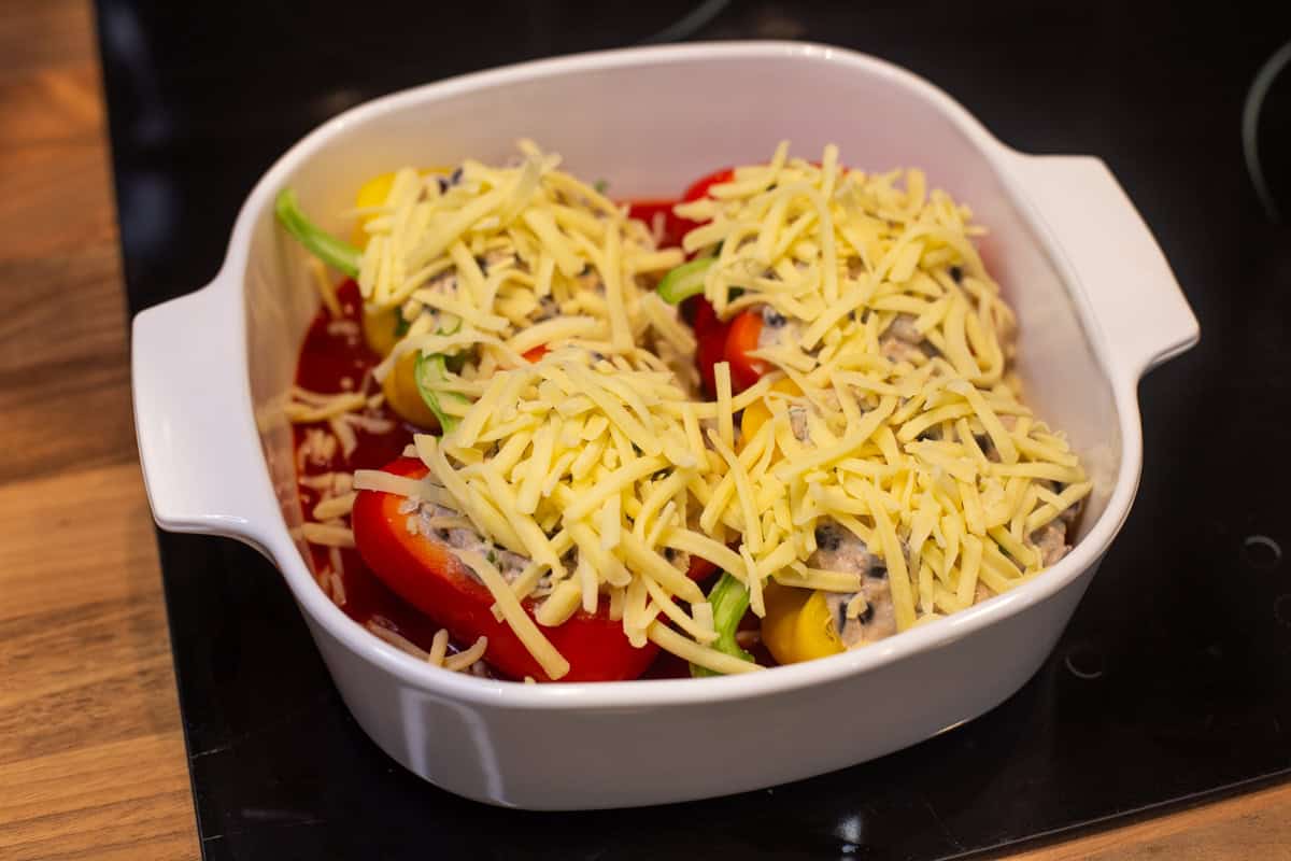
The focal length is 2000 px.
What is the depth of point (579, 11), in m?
0.774
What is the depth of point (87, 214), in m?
0.702
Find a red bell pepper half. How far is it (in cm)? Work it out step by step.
Location: (473, 601)
Opposite edges: (350, 520), (634, 678)
Size in the image = sqrt((634 - 350)^2 + (678 - 520)^2) = 325 px
True size: about 8.5 cm
Depth = focal length * true size / size in the image = 2000 * 8.5 / 325 = 52.3 cm
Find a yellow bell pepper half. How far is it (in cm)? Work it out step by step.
Location: (379, 198)
Opposite edges: (354, 227), (451, 168)
Size in the image = sqrt((451 - 354)^2 + (227 - 168)^2) = 114 px
True size: about 3.5 cm
Depth = focal length * true size / size in the image = 2000 * 3.5 / 114 = 61.4 cm
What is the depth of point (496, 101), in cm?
62.4
